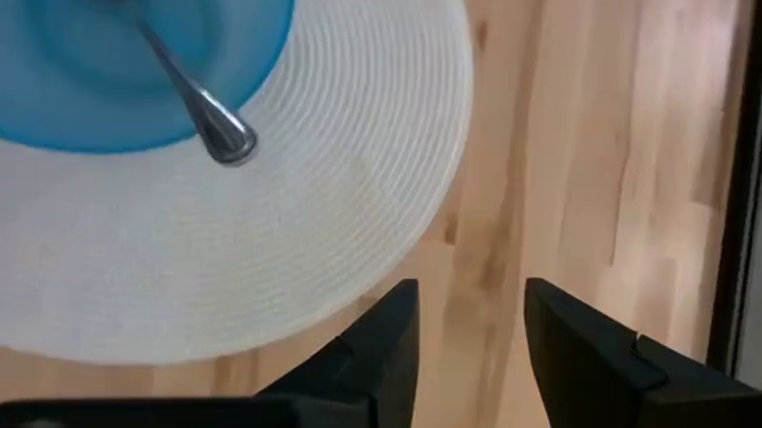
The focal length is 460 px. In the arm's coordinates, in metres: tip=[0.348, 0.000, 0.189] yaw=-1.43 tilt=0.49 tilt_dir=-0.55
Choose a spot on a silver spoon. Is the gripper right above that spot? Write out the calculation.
Silver spoon: at (228, 135)
Going straight down, the gripper lands at: (355, 258)
Gap right in the image ≈ -0.069 m
Gap up in the image ≈ 0.058 m
Image right, in the arm's axes = (cos(yaw), sin(yaw)) = (cos(-1.43), sin(-1.43)) = (0.140, -0.990)
Image up, in the arm's axes = (-sin(yaw), cos(yaw)) = (0.990, 0.140)
Move = gap right × image right + gap up × image up = -0.069 × (0.140, -0.990) + 0.058 × (0.990, 0.140) = (0.048, 0.076) m
Target = tip + move = (0.348, 0.000) + (0.048, 0.076) = (0.396, 0.076) m
Distance to move = √(0.048² + 0.076²) = 0.090 m
Lined up (within 0.02 m)? 0.090 ≥ 0.02, so no
